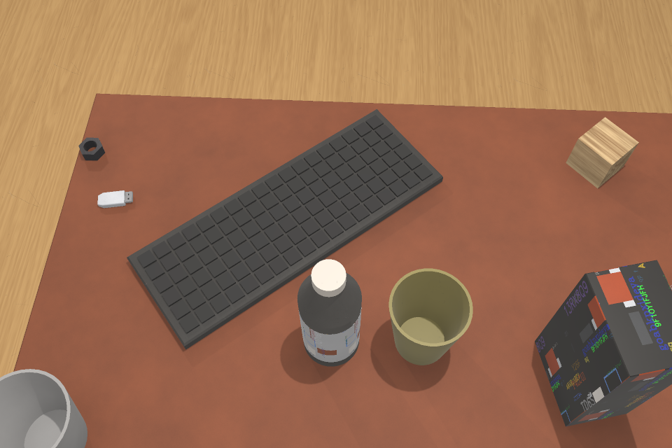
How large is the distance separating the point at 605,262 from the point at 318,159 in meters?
0.354

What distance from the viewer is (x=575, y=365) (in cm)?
61.1

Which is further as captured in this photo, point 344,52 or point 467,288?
point 344,52

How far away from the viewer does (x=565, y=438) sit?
656 millimetres

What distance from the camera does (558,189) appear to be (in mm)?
800

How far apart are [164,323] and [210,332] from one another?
0.174 feet

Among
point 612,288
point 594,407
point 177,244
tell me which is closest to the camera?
point 612,288

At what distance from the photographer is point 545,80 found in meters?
1.679

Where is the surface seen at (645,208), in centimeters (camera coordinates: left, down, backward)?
(-36.7, -1.9, -78.6)

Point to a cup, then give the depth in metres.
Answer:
[428, 314], 0.709 metres

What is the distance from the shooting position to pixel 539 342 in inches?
27.25

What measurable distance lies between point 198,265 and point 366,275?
7.40 inches

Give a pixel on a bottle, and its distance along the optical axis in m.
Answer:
(330, 313), 0.587 m

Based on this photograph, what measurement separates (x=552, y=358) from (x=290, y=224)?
31.6 cm

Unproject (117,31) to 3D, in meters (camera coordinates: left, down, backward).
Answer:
(0.586, -0.516, -1.777)

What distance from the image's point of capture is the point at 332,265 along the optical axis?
0.572 m

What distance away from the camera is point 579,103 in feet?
5.387

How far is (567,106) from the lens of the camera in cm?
163.7

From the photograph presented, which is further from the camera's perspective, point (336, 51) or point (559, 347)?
point (336, 51)
